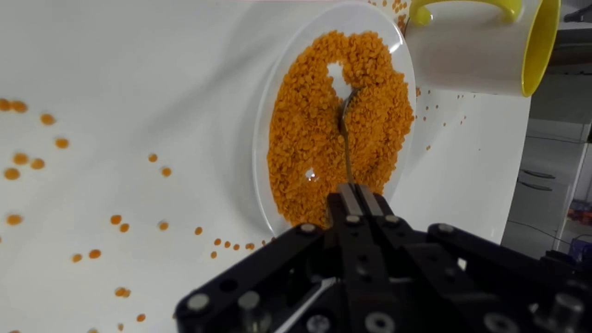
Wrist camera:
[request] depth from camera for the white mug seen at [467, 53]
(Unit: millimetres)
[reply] 249 mm
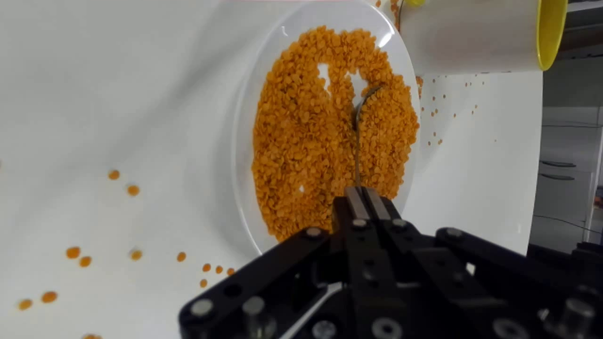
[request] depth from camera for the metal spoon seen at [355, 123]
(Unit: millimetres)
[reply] 228 mm
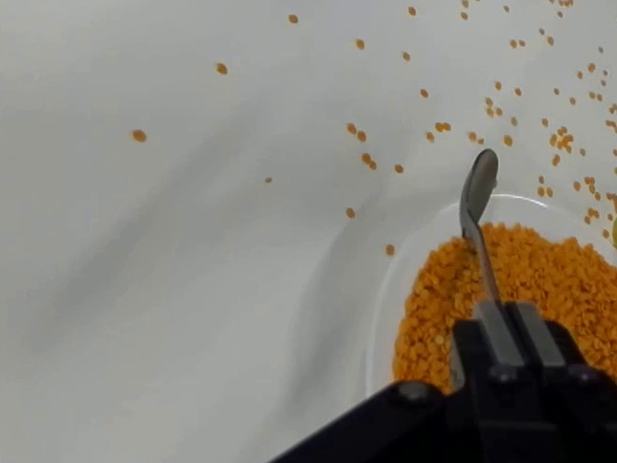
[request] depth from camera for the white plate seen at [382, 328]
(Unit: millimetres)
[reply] 251 mm
